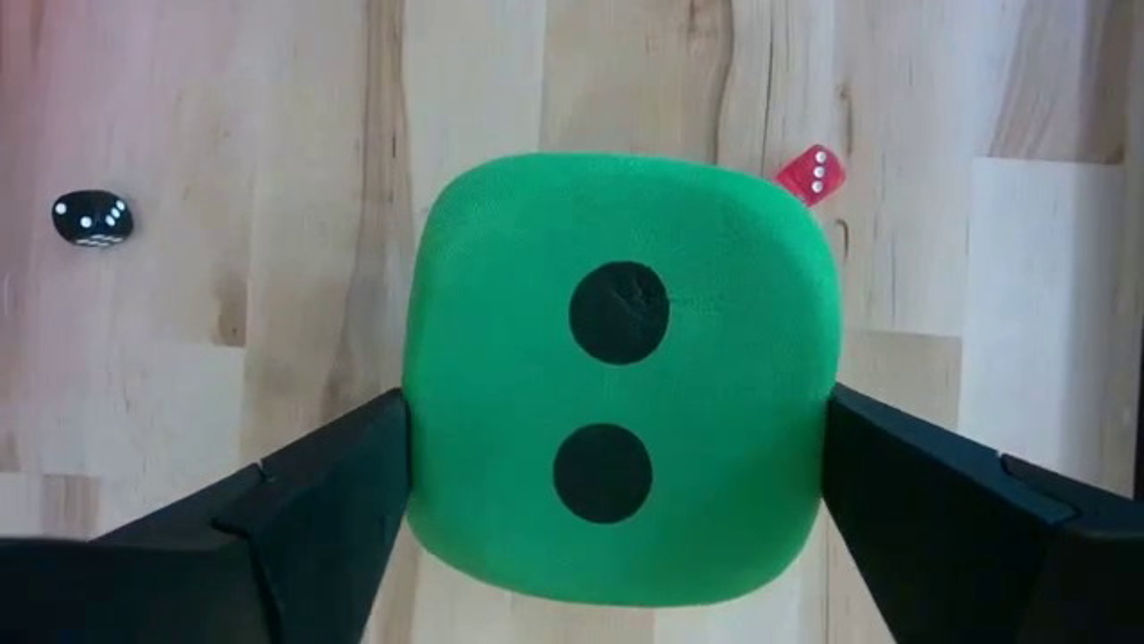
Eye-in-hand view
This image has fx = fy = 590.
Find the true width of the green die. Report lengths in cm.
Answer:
7.1 centimetres
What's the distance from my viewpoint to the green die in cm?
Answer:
9.8 centimetres
